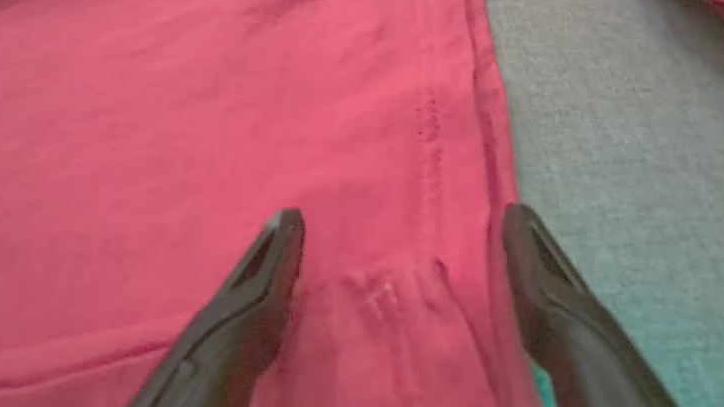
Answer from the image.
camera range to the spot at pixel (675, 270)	10.5 cm
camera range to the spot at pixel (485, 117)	12.9 cm
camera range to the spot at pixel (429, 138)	12.4 cm
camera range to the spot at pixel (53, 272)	11.7 cm
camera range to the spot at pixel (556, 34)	15.3 cm
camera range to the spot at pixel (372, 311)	9.5 cm
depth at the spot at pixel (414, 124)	12.7 cm
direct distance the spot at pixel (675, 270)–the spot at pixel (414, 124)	7.0 cm
